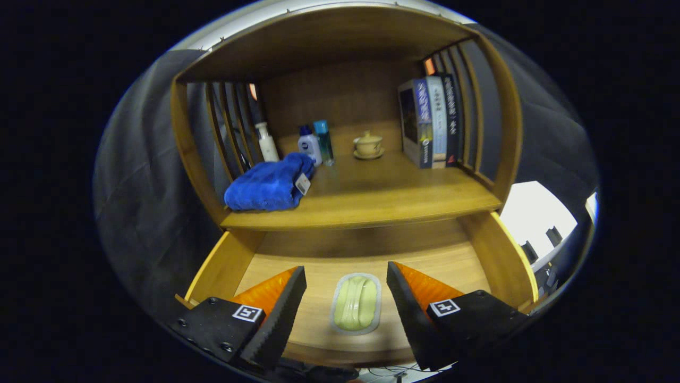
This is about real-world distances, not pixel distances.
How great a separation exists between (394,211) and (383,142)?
1.203 feet

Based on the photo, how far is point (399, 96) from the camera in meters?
0.419

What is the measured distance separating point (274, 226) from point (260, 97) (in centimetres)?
50.1

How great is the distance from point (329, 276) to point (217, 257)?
0.744 feet

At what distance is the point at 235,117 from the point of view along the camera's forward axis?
0.342m

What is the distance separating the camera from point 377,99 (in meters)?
0.455

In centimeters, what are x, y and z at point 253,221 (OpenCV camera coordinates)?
(-17.5, 5.1, 29.8)

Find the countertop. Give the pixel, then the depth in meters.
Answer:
[372,197], 0.315 meters

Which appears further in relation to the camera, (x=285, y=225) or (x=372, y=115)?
(x=372, y=115)

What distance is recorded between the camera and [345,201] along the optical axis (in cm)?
31.5

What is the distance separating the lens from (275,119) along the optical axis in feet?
1.655

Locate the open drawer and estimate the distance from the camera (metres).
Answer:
[223,266], 0.259 metres

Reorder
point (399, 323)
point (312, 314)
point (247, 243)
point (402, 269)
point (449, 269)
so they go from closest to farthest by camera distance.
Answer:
point (402, 269) < point (399, 323) < point (312, 314) < point (449, 269) < point (247, 243)

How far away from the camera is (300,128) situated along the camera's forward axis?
1.505 feet

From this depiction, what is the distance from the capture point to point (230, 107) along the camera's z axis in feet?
1.053

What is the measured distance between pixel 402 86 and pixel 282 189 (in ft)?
1.383

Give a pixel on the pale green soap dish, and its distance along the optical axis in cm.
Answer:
(356, 304), 21.9 cm

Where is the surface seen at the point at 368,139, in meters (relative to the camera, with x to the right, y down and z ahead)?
(0.067, -0.190, 0.463)

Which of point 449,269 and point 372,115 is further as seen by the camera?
point 372,115

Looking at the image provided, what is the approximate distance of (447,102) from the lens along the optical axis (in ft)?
0.917
